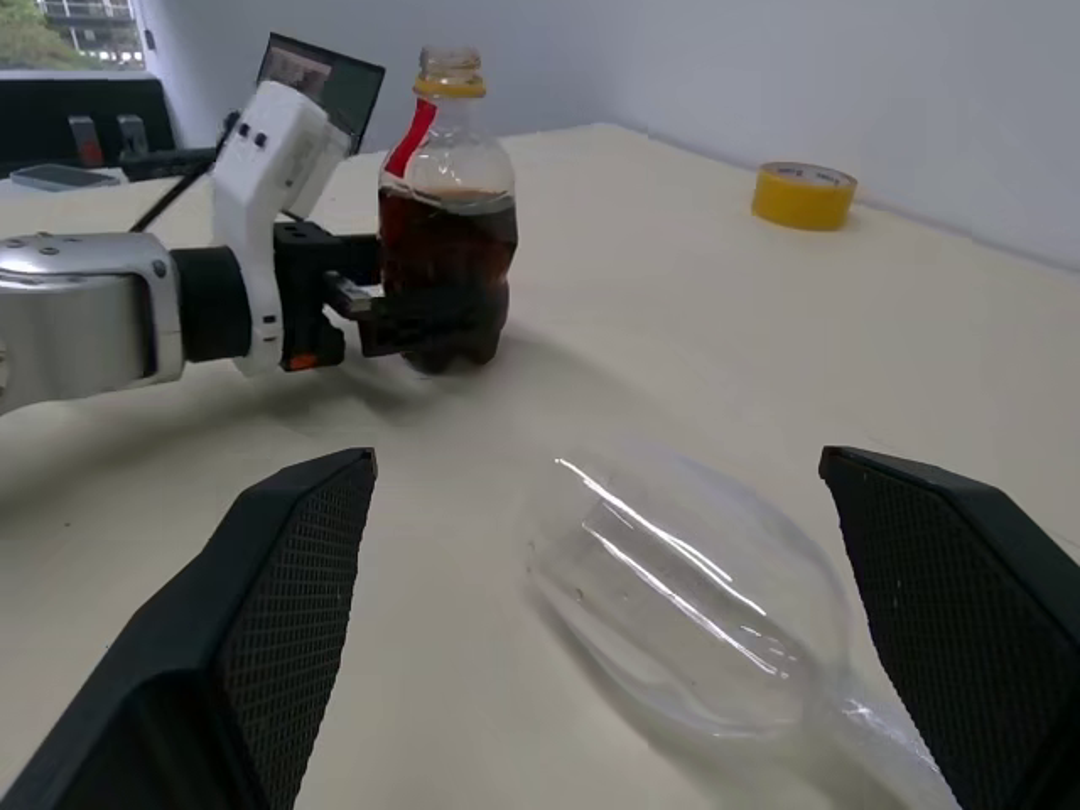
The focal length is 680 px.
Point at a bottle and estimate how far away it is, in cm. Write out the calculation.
Position in the image: (448, 211)
Edge pixels: (442, 49), (453, 359)
Size in pixels = sqrt((453 - 442)**2 + (359 - 49)**2) = 310 px
Real size ~ 15.0 cm
Depth = focal length * real size / size in pixels = 680 * 15.0 / 310 = 32.9 cm
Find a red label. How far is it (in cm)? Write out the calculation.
Position in the image: (426, 110)
Edge pixels: (394, 175), (429, 102)
Size in pixels = sqrt((429 - 394)**2 + (175 - 102)**2) = 81 px
Real size ~ 3.6 cm
Depth = focal length * real size / size in pixels = 680 * 3.6 / 81 = 30.2 cm
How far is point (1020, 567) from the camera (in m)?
0.064
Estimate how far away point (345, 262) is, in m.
0.321
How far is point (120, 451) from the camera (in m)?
0.301
